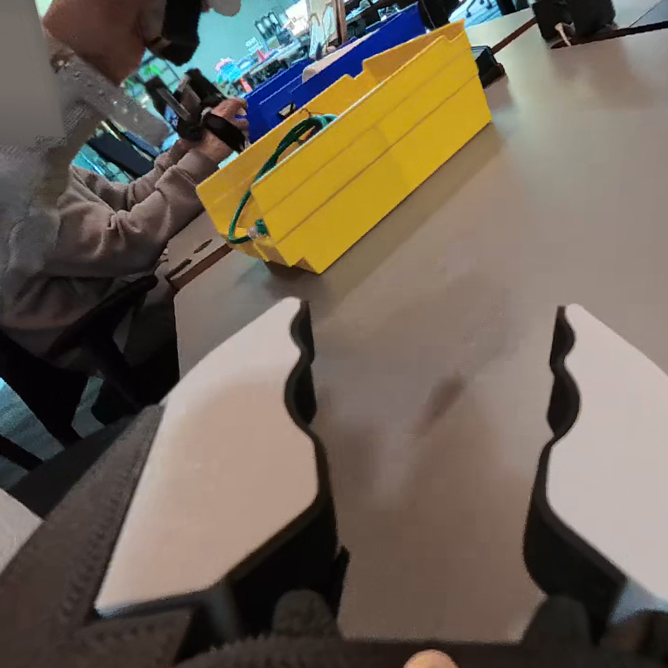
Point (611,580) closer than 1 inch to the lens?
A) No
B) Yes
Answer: A
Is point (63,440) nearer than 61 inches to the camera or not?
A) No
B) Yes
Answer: B
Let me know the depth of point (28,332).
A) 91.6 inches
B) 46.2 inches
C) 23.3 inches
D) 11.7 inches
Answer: B
